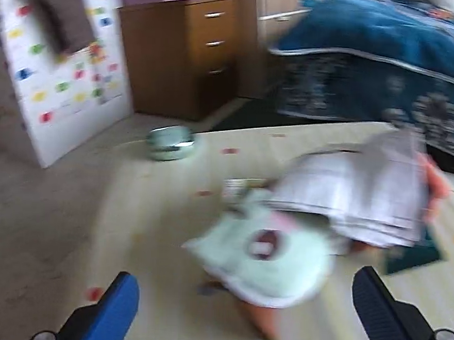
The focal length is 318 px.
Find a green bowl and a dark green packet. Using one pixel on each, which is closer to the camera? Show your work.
Green bowl: at (171, 143), depth ≈ 40.6 cm
Dark green packet: at (416, 256), depth ≈ 23.8 cm
Comparison: 23.8 < 40.6
Closer: dark green packet
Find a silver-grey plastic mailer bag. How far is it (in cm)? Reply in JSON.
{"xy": [360, 192], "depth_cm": 24.6}
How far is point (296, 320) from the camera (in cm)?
22.1
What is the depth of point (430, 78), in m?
0.495
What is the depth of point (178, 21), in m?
1.204
